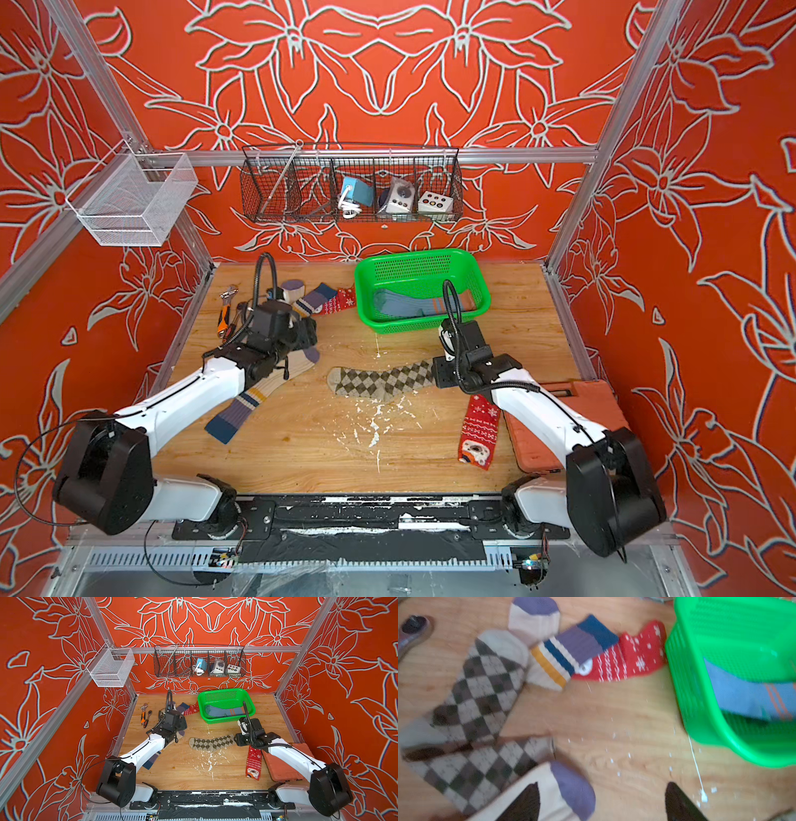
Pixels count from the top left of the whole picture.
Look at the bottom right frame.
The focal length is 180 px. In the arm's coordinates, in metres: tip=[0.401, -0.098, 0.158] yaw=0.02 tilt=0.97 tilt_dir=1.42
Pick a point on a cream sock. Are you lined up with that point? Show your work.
Cream sock: at (562, 796)
Where the gripper would land, going straight down: (573, 791)
Error right in the picture ≈ -0.011 m
Error up in the picture ≈ -0.005 m
Picture right, in the arm's axes = (cos(yaw), sin(yaw)) = (cos(0.02), sin(0.02)) = (1.000, 0.020)
Picture up, in the arm's axes = (-sin(yaw), cos(yaw)) = (-0.020, 1.000)
Move = error right × picture right + error up × picture up = -0.011 × (1.000, 0.020) + (-0.005) × (-0.020, 1.000) = (-0.011, -0.005) m
New position = tip + move = (0.401, -0.098) + (-0.011, -0.005) = (0.390, -0.103) m
Distance to move = √((-0.011)² + (-0.005)²) = 0.012 m
Lined up (within 0.02 m)? 0.012 < 0.02, so yes
